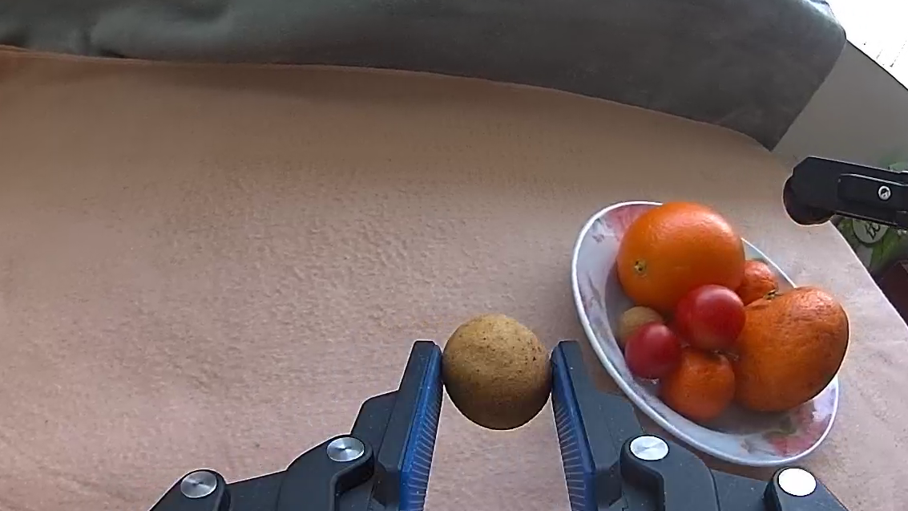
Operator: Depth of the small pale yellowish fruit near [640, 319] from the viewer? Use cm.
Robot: 23.0 cm.
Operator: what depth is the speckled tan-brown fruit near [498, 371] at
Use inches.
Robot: 4.4 in.
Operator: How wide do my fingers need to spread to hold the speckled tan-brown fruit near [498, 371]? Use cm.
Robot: 2.9 cm.
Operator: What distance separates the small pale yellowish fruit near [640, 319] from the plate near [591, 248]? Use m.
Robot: 0.047 m.
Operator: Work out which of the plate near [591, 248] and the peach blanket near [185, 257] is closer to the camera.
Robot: The peach blanket.
